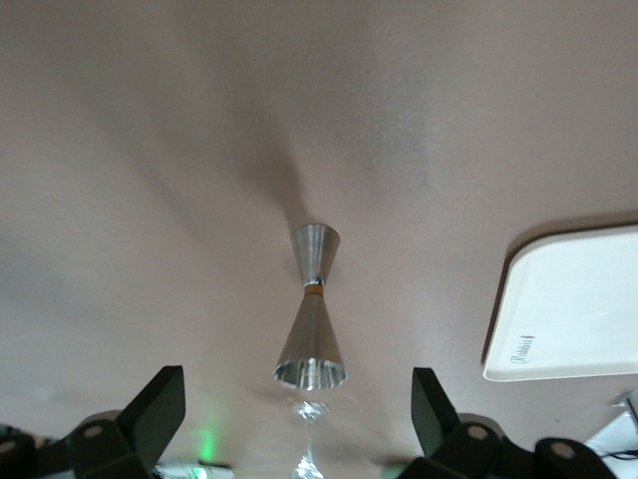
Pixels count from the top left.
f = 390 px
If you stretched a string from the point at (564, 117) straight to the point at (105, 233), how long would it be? 342 mm
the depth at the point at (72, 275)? 366 mm
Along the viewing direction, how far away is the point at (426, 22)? 189 mm
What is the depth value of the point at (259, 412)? 708 mm
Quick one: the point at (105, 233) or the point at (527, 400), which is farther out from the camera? the point at (527, 400)
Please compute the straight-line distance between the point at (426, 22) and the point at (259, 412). 688 mm
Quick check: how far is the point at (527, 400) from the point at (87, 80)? 719 mm
